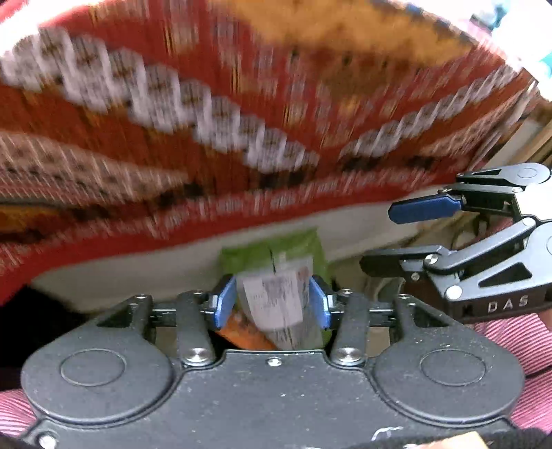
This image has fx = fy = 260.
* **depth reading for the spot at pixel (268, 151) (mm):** 204
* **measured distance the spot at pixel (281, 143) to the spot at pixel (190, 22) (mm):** 120
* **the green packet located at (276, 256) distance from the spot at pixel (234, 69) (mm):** 344
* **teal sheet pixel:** Not in this picture
